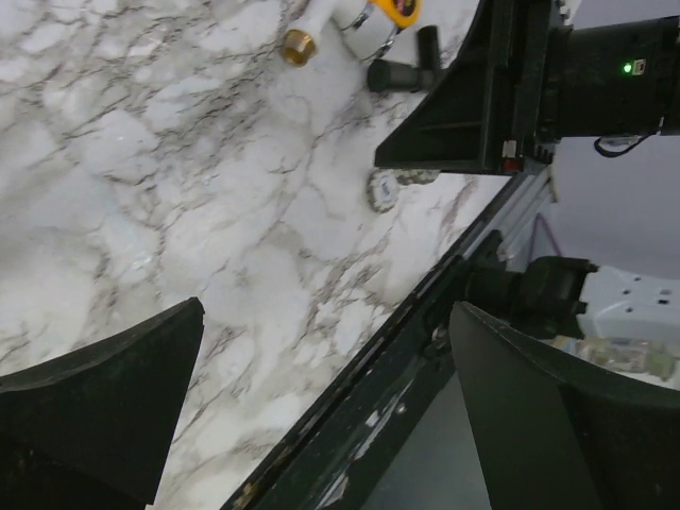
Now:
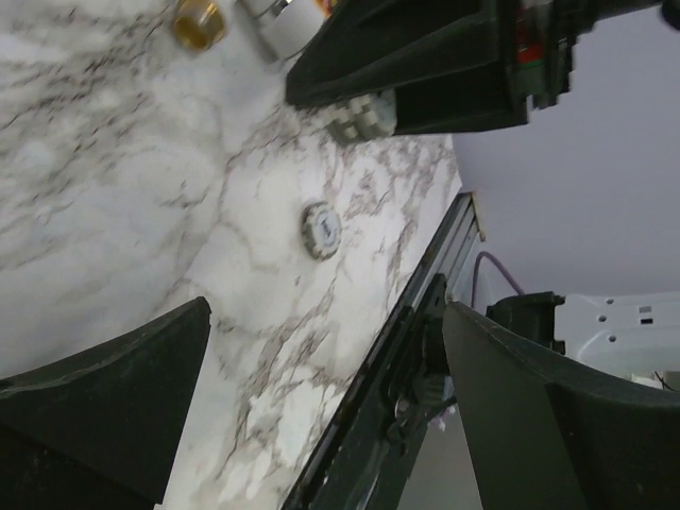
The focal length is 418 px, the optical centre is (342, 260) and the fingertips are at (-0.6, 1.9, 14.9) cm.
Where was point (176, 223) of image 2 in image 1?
[277, 184]
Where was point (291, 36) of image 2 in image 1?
[366, 45]
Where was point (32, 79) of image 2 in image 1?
[203, 100]
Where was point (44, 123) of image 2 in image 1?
[207, 126]
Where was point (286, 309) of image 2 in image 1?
[349, 247]
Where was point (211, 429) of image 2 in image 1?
[291, 318]
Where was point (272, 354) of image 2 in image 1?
[336, 277]
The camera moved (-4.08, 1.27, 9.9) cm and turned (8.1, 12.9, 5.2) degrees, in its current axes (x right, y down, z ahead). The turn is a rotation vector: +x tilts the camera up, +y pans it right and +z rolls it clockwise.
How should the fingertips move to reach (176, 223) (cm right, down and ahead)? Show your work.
Same point in image 1: (277, 184)
Lens distortion: small
Corrected for the turn = (277, 184) rotated by (-8.1, -12.9, -5.2) degrees = (173, 252)
Shift in y = 252 - 223 = 29 px
Pixels from centre = 252 - 260 = -8 px
Depth = (focal length * move down - pixels from centre * move ahead) / shift = (418 * 1.27 - (-8) * 9.9) / 29 = (530.86 - (-79.2)) / 29 = 610.06 / 29 = 21.0 cm
Right of the camera = (x - centre x) * depth / focal length = (176 - 342) * 21.0 / 418 = -8.3 cm
Down from the camera = (y - centre y) * depth / focal length = (223 - 260) * 21.0 / 418 = -1.9 cm
Offset = (right, down, depth) - fingertips = (-8.3, -1.9, 21.0) - (-0.6, 1.9, 14.9) = (-7.7, -3.8, 6.1) cm
If I closed now, would that point be between the fingertips? no
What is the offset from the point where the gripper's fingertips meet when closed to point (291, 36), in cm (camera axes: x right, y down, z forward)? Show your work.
Same point in image 1: (366, 45)
Lens distortion: small
Corrected for the turn = (366, 45) rotated by (-8.1, -12.9, -5.2) degrees = (256, 115)
Shift in y = 115 - 36 = 79 px
Pixels from centre = 115 - 260 = -145 px
Depth = (focal length * move down - pixels from centre * move ahead) / shift = (418 * 1.27 - (-145) * 9.9) / 79 = (530.86 - (-1435.5)) / 79 = 1966.36 / 79 = 24.9 cm
Right of the camera: about -3.1 cm
Down from the camera: about -13.5 cm
Offset = (right, down, depth) - fingertips = (-3.1, -13.5, 24.9) - (-0.6, 1.9, 14.9) = (-2.5, -15.4, 10.0) cm
If I closed now, would that point be between the fingertips? no
